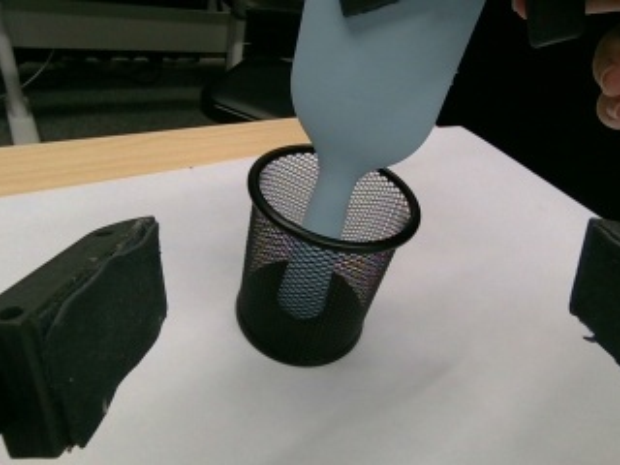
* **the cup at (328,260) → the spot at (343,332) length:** 65 millimetres
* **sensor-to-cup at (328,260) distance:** 193 millimetres
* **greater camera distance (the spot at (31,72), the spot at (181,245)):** the spot at (31,72)
